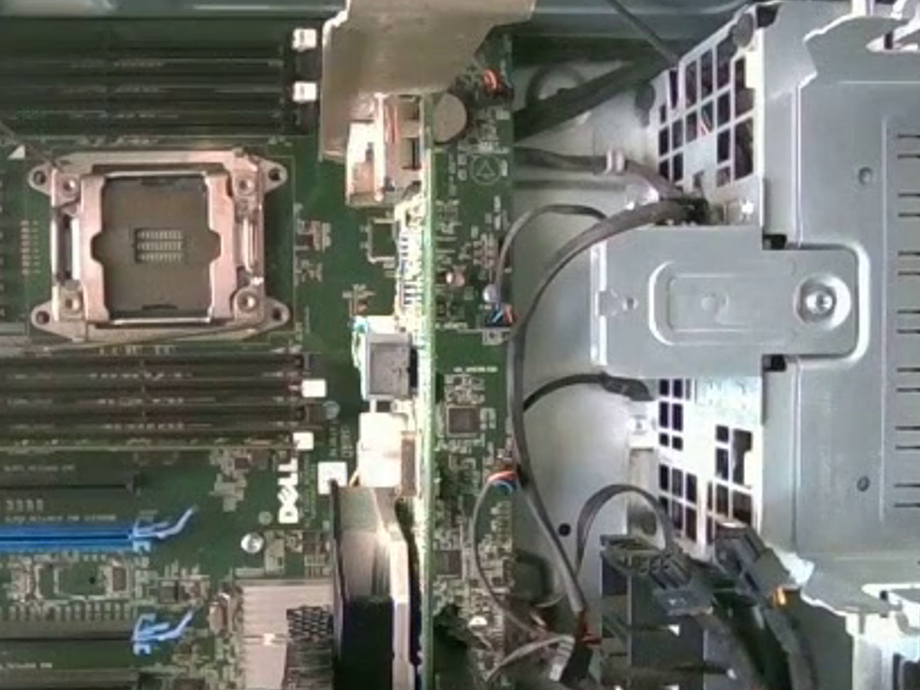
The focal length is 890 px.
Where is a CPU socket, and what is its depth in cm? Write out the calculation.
Pixel: (156, 233)
Edge pixels: (54, 247), (263, 244)
Size in pixels = sqrt((263 - 54)^2 + (247 - 244)^2) = 209 px
True size ≈ 8.3 cm
Depth = focal length * true size / size in pixels = 890 * 8.3 / 209 = 35.3 cm
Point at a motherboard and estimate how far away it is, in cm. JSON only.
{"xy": [111, 337], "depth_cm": 35.4}
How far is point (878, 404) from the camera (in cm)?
28.6
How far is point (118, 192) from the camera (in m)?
0.35
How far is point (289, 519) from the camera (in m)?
0.36
